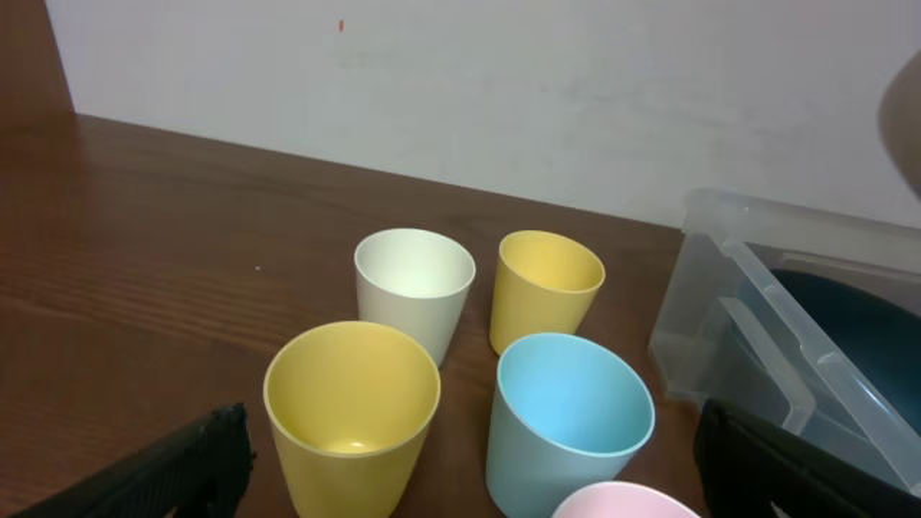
between the pink cup located at (x=619, y=495) and the yellow cup located at (x=551, y=271), the one farther from the fingertips is the yellow cup.
Toward the blue cup located at (x=573, y=410), the yellow cup located at (x=551, y=271) must move in the image in this vertical direction: down.
To line up with the blue cup located at (x=573, y=410), the gripper should sidestep right.
